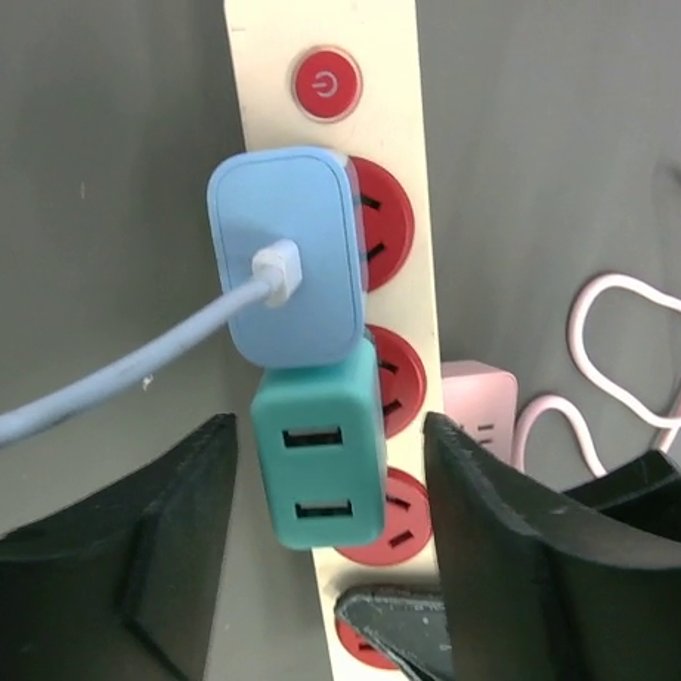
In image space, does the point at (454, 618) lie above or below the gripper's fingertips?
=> In the photo, the point at (454, 618) is below the gripper's fingertips.
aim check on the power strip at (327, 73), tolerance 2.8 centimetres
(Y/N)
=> N
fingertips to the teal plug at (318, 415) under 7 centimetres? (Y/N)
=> Y
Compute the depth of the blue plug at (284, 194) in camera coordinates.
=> It's about 10.9 centimetres away.
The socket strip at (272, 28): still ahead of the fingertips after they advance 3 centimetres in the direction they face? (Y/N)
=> Y
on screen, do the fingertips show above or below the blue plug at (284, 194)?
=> The fingertips appear below the blue plug at (284, 194) in the photo.
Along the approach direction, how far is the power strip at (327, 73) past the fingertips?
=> 5.1 centimetres in the pointing direction.
